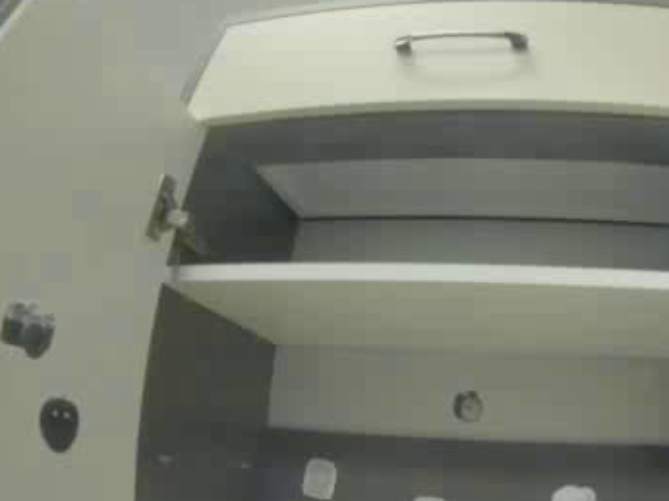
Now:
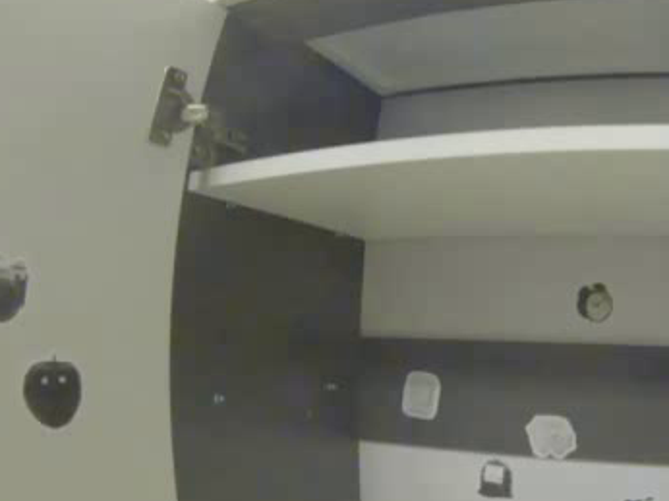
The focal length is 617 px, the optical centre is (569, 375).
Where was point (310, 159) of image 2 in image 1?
[254, 269]
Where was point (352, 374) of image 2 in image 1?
[262, 458]
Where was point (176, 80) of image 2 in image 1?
[168, 186]
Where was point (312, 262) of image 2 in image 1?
[240, 357]
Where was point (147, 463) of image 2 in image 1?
[116, 498]
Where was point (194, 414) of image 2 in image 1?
[148, 466]
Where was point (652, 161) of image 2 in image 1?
[520, 291]
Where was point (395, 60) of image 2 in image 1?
[320, 191]
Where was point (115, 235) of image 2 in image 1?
[114, 307]
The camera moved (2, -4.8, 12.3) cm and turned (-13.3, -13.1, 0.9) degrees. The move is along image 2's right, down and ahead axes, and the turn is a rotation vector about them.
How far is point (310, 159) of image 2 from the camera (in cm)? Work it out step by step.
In image 1: (254, 269)
Lens distortion: too large to triangulate
Depth by eye ≈ 34.2 cm
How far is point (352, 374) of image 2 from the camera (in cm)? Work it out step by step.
In image 1: (262, 458)
Lens distortion: too large to triangulate
Depth by eye ≈ 60.5 cm
